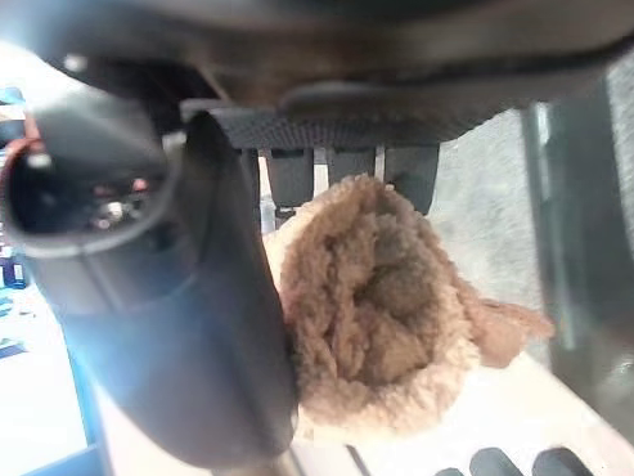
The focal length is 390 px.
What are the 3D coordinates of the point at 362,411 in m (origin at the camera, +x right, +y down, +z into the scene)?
(0.011, 0.041, 0.090)

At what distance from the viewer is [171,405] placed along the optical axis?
0.237ft

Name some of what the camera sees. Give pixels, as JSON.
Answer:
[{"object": "cloth", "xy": [372, 308]}]

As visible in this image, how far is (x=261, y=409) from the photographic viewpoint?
8.2cm

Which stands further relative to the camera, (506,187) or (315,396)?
(506,187)

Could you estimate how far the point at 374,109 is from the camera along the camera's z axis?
0.06m

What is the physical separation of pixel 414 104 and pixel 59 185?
2.20 inches

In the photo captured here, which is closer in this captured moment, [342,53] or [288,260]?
[342,53]

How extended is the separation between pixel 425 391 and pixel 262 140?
0.07 metres

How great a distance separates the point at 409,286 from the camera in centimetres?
9.9

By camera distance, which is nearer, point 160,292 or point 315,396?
point 160,292

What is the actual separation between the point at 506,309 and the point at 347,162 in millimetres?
70

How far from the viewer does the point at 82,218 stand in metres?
0.06

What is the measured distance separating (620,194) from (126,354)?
358 mm

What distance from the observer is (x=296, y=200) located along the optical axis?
15.4 cm

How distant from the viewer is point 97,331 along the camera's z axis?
62 millimetres

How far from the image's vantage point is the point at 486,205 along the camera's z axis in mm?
399

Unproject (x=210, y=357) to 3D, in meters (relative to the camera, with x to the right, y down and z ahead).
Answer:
(-0.020, 0.022, 0.069)
